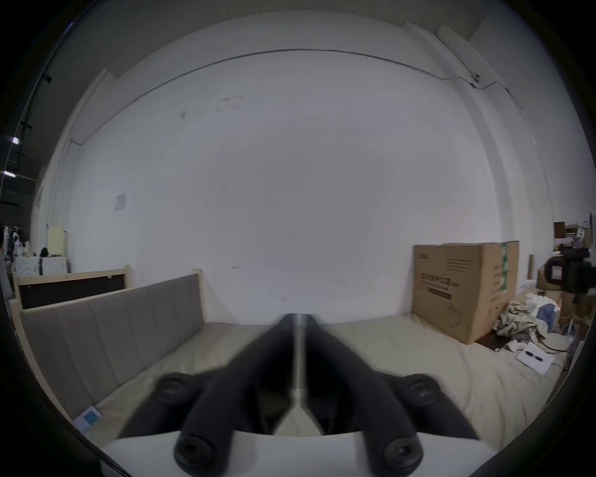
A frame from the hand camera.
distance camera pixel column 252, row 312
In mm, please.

Somewhere near 1101 mm.

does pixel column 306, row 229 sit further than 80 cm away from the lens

yes

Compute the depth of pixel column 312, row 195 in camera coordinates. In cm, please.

About 113.2 cm from the camera.

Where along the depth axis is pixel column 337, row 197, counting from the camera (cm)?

Roughly 112.9 cm.

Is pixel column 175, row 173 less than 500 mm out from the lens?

no

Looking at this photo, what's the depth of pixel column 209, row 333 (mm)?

Roughly 900 mm.

